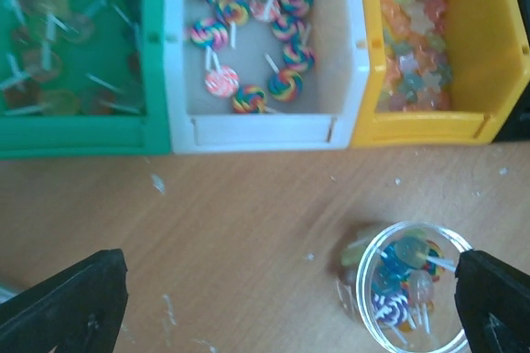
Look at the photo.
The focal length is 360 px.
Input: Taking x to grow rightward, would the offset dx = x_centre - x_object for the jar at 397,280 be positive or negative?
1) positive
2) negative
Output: 2)
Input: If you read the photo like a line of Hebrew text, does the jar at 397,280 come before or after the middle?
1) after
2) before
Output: 2)
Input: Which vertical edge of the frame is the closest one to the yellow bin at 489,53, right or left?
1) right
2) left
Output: 1)
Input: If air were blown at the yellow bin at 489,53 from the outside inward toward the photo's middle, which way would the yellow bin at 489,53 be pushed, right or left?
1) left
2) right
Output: 1)
